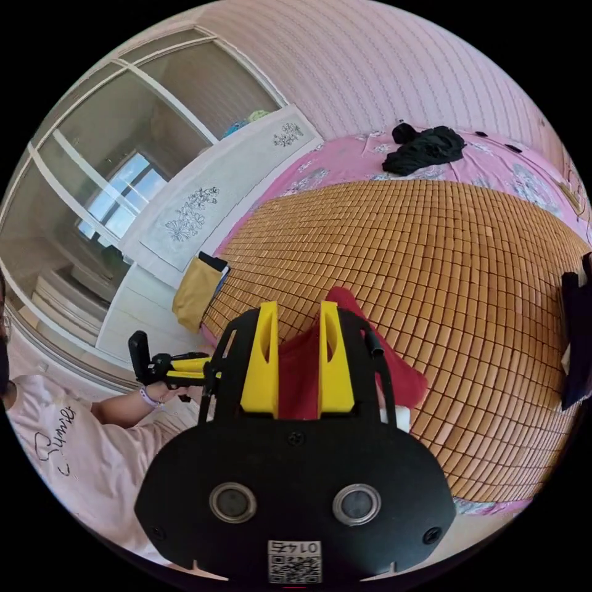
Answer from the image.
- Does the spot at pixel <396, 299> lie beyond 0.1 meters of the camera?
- Yes.
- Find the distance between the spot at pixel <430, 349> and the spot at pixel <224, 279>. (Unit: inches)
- 31.9 inches.
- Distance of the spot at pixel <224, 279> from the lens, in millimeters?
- 775 millimeters.
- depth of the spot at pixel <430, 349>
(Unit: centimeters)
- 25.1 centimeters.
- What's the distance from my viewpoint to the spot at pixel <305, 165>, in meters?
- 1.083 meters.
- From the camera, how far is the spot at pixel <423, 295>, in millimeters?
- 306 millimeters.
